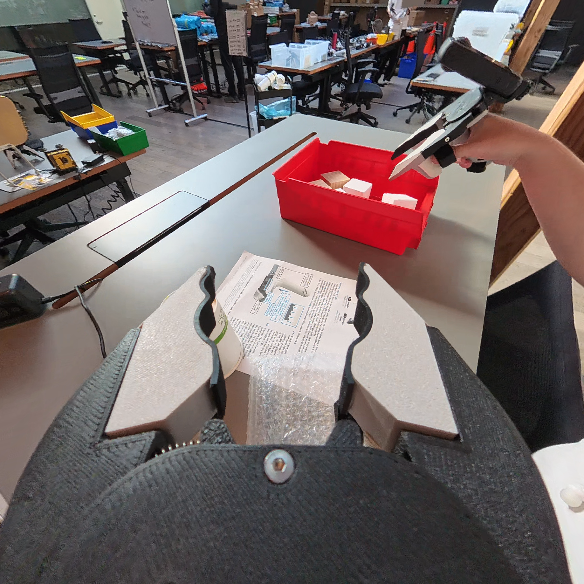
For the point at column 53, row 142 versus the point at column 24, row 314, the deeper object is the point at column 53, row 142.
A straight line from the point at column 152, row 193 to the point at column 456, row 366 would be 735 millimeters long.
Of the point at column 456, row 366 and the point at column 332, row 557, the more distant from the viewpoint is the point at column 456, row 366.
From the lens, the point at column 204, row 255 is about 488 millimeters away.
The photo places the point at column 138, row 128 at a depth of 1621 millimeters.
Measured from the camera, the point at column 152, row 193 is 631 millimeters away.
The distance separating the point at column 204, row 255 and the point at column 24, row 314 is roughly 278 millimeters.
